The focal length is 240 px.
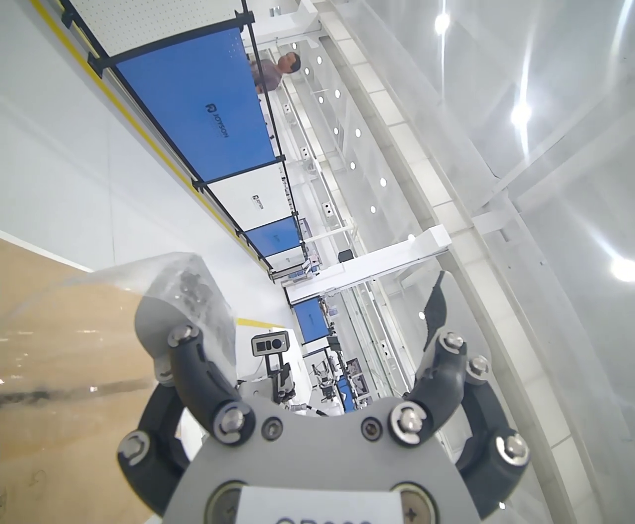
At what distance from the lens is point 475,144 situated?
629.7 cm

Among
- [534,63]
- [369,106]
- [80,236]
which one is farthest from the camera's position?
[369,106]

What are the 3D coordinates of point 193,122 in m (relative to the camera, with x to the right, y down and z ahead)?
(-1.227, -1.306, 2.143)

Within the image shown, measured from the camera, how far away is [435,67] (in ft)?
20.675

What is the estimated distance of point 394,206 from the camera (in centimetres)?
859.1

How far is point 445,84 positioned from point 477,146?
195.0 centimetres

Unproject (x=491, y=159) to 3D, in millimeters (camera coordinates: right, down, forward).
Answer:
(4420, -2718, 6083)

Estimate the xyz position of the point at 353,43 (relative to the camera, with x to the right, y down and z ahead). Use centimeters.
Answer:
(104.7, -783.9, 812.4)

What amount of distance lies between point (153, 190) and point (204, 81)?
38.79 inches

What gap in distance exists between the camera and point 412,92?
7.313 m

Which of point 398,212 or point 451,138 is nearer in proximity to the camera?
point 451,138

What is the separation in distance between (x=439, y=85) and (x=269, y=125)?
6.562 meters

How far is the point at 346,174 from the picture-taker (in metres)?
9.377

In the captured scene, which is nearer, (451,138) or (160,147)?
(160,147)

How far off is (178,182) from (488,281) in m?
7.856

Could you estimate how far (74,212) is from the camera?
106.9cm

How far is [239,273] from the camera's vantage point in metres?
3.728

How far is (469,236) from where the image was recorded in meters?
7.169

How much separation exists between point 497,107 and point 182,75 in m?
6.791

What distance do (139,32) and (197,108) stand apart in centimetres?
65.0

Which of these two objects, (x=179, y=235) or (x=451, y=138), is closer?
(x=179, y=235)

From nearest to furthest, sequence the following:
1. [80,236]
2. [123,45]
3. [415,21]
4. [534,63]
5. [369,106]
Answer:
[80,236] < [123,45] < [534,63] < [415,21] < [369,106]

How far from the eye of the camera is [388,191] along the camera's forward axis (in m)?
8.653
